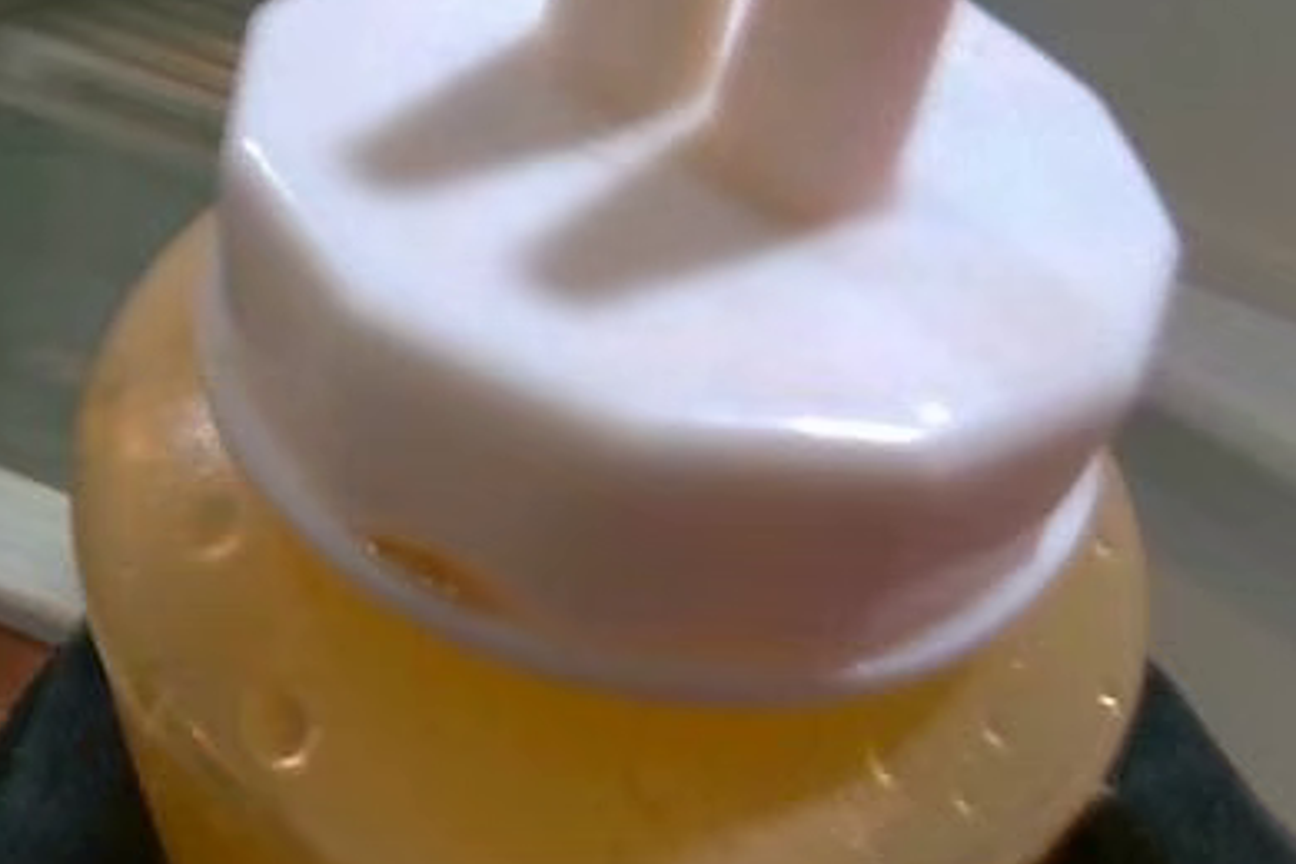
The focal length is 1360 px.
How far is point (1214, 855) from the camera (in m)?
0.06
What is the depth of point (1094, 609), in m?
0.07
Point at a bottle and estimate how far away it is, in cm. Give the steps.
Position in the image: (609, 536)
Endpoints: (111, 665), (1140, 372)
Size in pixels = sqrt((1140 - 111)**2 + (665 - 372)**2) = 1070 px
True size ~ 4.6 cm
Depth = focal length * true size / size in pixels = 1360 * 4.6 / 1070 = 5.8 cm
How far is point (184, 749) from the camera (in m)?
0.06
